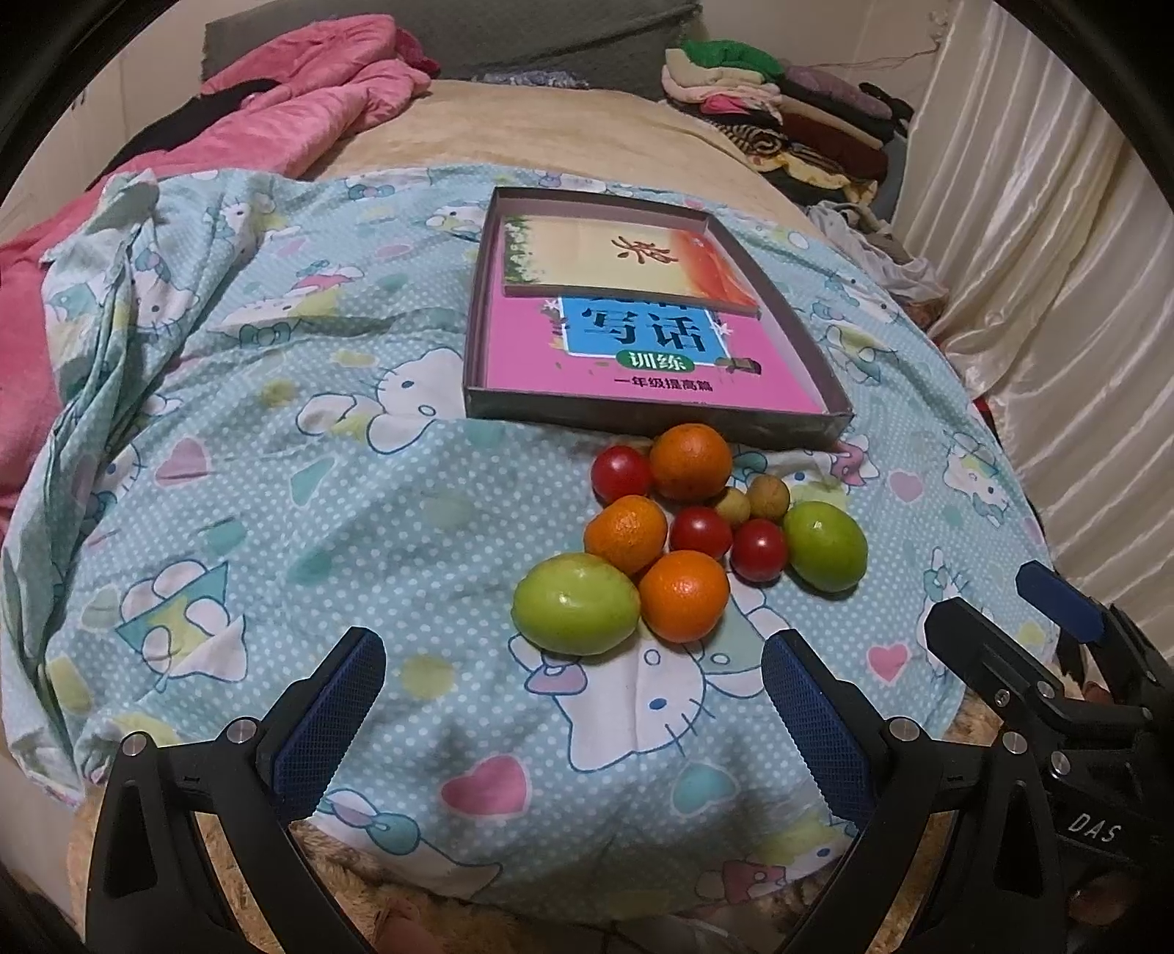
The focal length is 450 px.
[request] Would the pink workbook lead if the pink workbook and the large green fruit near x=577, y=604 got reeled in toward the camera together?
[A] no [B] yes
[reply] [A]
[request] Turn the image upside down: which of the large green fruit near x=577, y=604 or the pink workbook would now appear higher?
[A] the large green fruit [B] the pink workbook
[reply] [A]
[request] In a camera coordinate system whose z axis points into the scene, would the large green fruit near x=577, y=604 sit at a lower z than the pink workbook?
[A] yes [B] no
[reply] [A]
